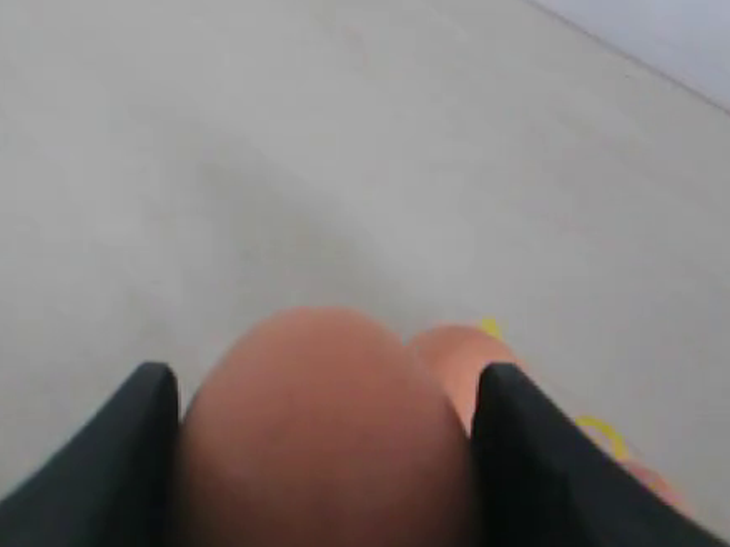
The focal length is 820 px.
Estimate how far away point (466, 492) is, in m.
0.101
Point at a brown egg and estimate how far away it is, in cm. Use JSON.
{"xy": [326, 514], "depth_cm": 8.9}
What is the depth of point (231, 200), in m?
0.330
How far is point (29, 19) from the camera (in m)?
0.402
